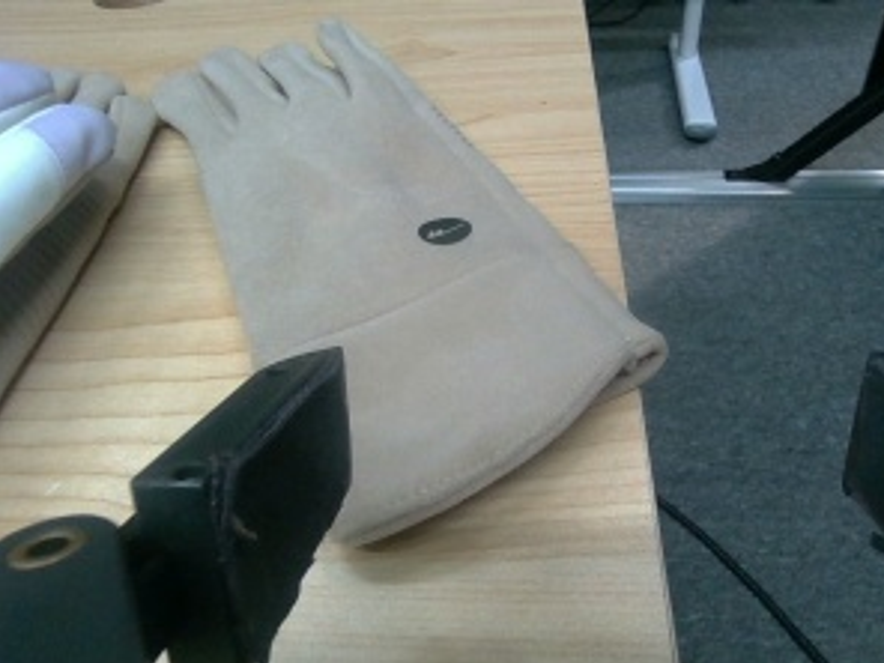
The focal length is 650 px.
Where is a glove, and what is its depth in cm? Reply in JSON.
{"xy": [395, 261], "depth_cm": 17.2}
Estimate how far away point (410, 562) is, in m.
0.126
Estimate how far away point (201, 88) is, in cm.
25.2
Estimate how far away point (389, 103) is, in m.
0.222
